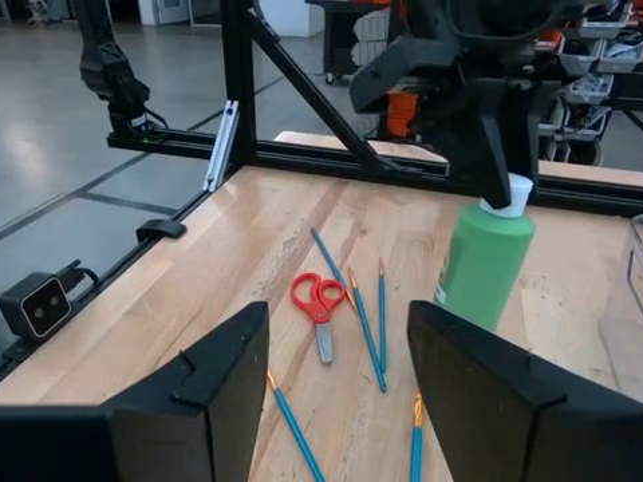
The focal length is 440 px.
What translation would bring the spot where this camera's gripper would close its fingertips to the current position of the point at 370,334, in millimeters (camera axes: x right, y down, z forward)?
(41, 67, 294)

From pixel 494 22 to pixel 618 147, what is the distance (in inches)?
140.71

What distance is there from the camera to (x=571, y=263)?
0.517 m

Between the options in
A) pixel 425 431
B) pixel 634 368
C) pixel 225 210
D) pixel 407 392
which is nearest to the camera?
pixel 425 431

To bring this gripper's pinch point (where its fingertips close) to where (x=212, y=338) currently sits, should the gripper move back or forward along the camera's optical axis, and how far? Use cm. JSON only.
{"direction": "back", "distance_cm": 3.0}

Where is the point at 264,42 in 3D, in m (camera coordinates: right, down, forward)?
(-0.084, -0.291, 0.626)

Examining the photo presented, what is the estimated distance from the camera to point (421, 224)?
23.06 inches

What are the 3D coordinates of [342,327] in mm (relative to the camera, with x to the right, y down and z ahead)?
(19, 82, 414)

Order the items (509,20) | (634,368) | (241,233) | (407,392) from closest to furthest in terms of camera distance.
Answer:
(509,20) → (407,392) → (634,368) → (241,233)

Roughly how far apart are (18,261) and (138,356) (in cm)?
197.9

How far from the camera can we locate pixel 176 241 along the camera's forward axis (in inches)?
20.96

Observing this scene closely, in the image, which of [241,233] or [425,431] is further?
[241,233]

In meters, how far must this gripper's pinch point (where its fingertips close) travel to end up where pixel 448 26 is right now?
0.230

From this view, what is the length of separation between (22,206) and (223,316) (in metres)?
2.526

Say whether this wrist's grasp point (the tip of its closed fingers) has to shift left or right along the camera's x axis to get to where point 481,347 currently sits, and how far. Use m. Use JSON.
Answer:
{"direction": "right", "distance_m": 0.025}

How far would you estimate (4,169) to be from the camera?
2.763 m

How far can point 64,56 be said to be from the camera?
5096mm

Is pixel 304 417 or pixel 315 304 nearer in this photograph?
pixel 304 417

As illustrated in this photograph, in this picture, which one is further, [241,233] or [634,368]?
[241,233]

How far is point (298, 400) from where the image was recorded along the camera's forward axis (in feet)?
1.121

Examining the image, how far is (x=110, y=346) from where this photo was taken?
0.382 metres

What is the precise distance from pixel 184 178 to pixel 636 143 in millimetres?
3248

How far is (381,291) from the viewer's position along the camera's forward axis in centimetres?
46.0

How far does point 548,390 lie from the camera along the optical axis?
63 millimetres

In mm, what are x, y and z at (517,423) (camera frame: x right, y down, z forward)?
(28, 26, 63)

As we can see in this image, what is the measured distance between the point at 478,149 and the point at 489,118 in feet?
0.062

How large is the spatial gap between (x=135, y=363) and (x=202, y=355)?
0.339 metres
